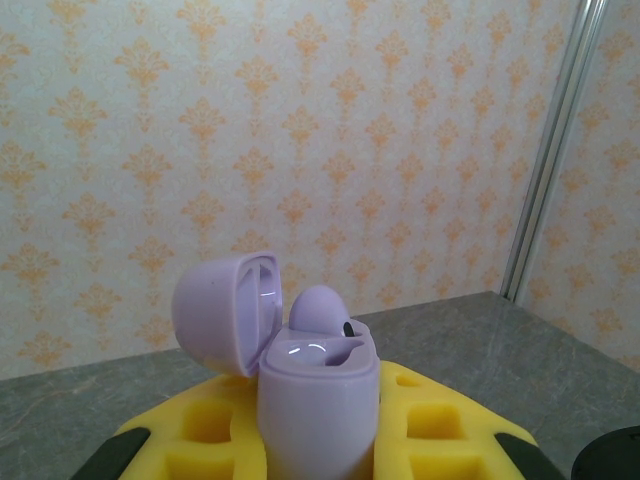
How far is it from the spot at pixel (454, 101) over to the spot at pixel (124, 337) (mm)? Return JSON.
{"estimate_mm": 663}
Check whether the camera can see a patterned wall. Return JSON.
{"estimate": true}
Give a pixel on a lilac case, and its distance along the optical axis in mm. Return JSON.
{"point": [318, 399], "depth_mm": 57}
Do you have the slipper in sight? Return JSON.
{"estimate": false}
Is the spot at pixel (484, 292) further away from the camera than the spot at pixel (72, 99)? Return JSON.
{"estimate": true}
